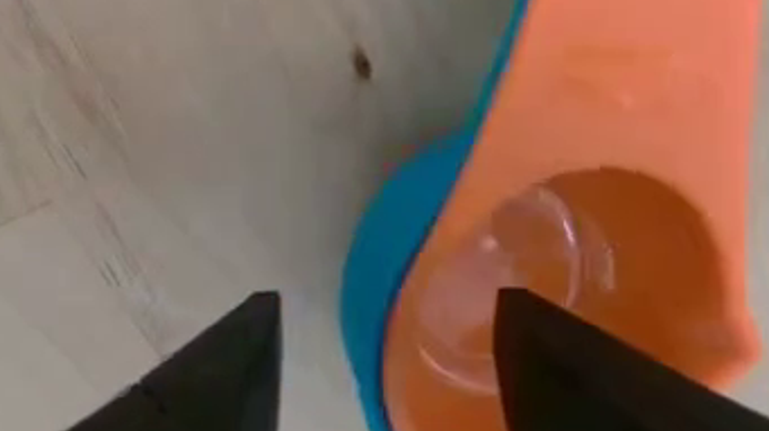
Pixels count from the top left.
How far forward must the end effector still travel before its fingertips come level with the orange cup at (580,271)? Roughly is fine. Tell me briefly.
Roughly 3 centimeters ahead of the tips.
